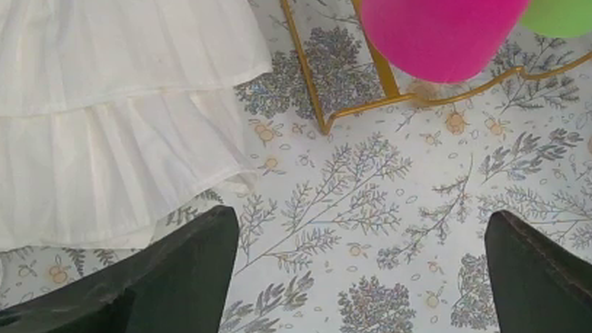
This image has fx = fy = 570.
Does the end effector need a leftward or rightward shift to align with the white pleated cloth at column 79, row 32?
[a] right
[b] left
[b] left
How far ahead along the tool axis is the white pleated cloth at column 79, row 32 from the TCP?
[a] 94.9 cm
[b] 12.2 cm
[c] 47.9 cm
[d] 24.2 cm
[d] 24.2 cm
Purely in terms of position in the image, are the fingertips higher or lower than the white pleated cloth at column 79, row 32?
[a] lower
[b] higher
[a] lower
